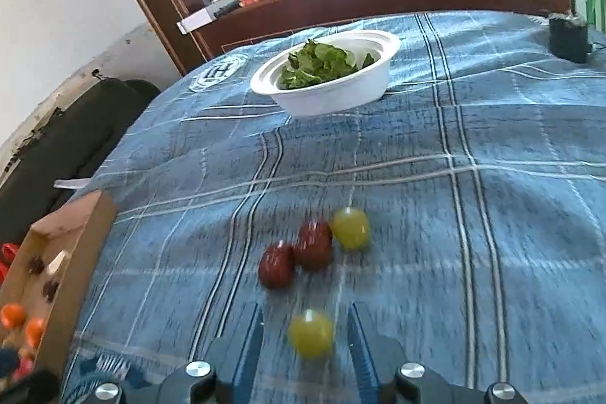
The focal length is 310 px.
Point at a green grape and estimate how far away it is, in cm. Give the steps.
Pixel: (311, 330)
Opposite edges: (291, 344), (332, 324)
Size in the image = sqrt((332 - 291)^2 + (344 - 324)^2) = 46 px
Physical size: about 2.2 cm
Distance = focal length * physical size / size in the image = 310 * 2.2 / 46 = 14.8 cm
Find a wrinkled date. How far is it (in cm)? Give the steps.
Pixel: (277, 265)
Opposite edges: (276, 242), (276, 289)
Size in the image = 289 - 242 = 47 px
Physical size: about 2.7 cm
Distance = focal length * physical size / size in the image = 310 * 2.7 / 47 = 17.8 cm
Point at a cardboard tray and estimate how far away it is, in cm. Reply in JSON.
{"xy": [76, 219], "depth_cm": 33.6}
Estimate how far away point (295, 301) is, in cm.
17.1
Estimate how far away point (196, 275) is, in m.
0.212
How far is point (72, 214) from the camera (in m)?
0.332
